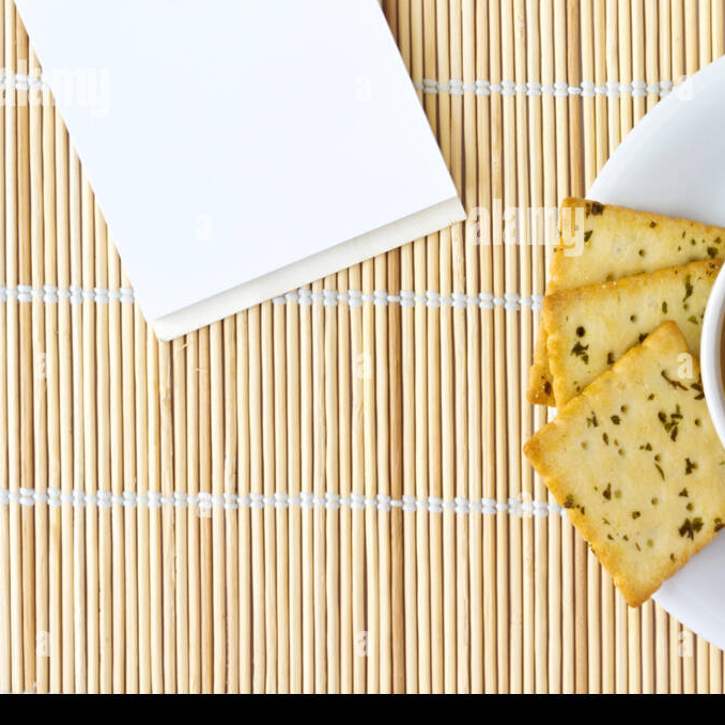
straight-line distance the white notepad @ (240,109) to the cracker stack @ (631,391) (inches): 4.4
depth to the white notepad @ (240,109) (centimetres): 35.9
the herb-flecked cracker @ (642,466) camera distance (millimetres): 340
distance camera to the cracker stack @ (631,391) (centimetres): 33.7
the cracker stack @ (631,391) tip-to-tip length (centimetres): 8.7
